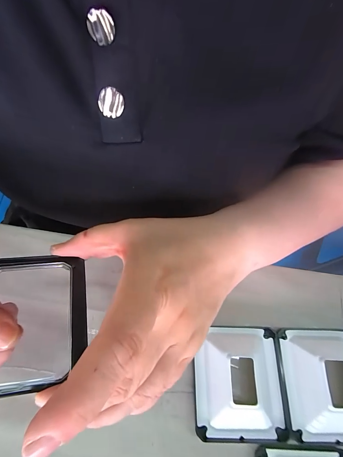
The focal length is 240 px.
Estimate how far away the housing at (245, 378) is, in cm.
18.0
